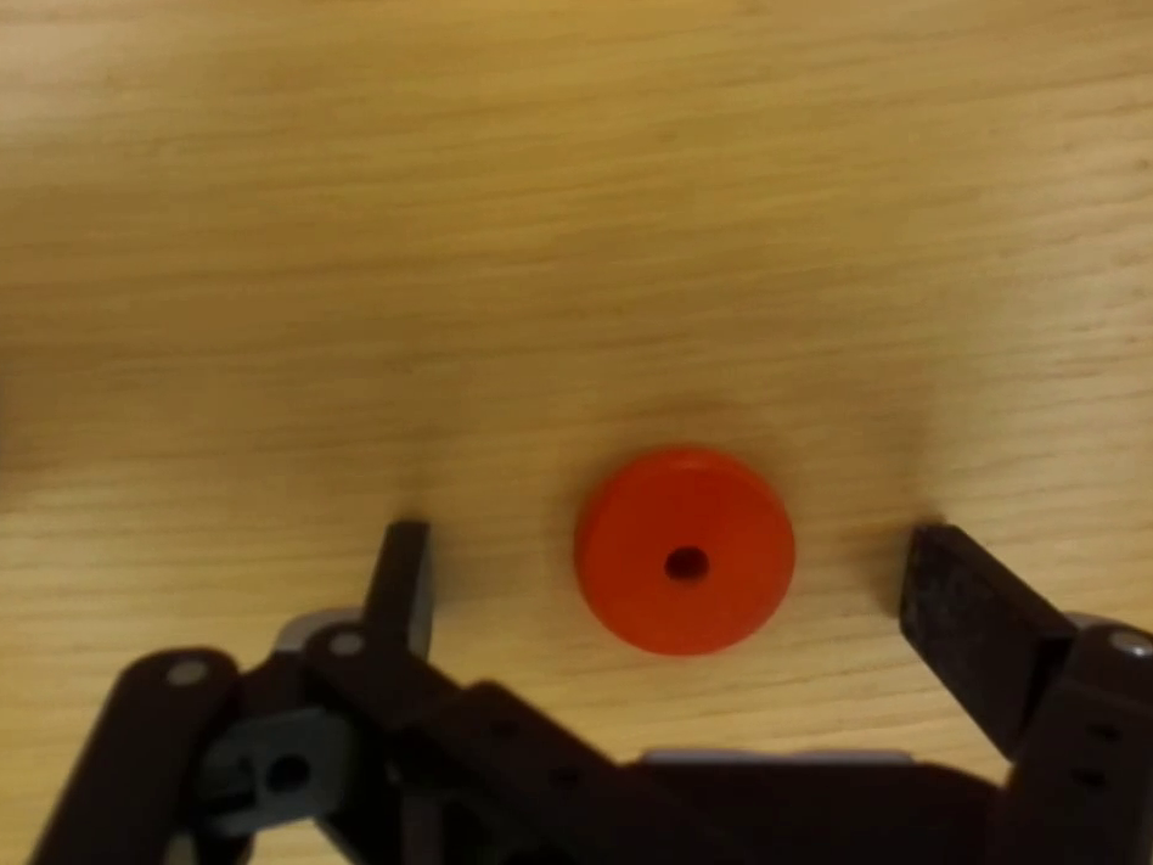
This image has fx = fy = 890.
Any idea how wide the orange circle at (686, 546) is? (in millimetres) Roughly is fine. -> 36 mm
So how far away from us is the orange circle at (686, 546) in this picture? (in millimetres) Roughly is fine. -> 151 mm
